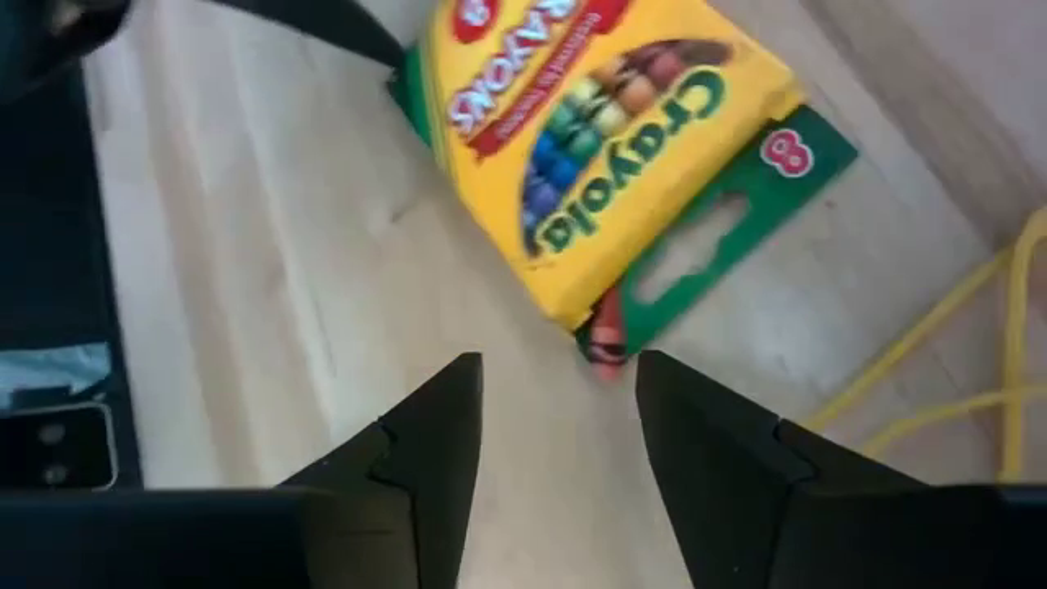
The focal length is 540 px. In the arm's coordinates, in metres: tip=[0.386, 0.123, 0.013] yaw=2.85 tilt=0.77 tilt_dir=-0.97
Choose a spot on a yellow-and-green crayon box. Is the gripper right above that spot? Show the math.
Yellow-and-green crayon box: at (583, 103)
Going straight down, the gripper lands at: (620, 378)
Gap right in the image ≈ -0.003 m
Gap up in the image ≈ 0.065 m
Image right, in the arm's axes = (cos(yaw), sin(yaw)) = (cos(2.85), sin(2.85)) = (-0.958, 0.287)
Image up, in the arm's axes = (-sin(yaw), cos(yaw)) = (-0.287, -0.958)
Move = gap right × image right + gap up × image up = -0.003 × (-0.958, 0.287) + 0.065 × (-0.287, -0.958) = (-0.016, -0.063) m
New position = tip + move = (0.386, 0.123) + (-0.016, -0.063) = (0.370, 0.060) m
Length of the move = √((-0.016)² + (-0.063)²) = 0.065 m
Lined up (within 0.02 m)? 0.065 ≥ 0.02, so no
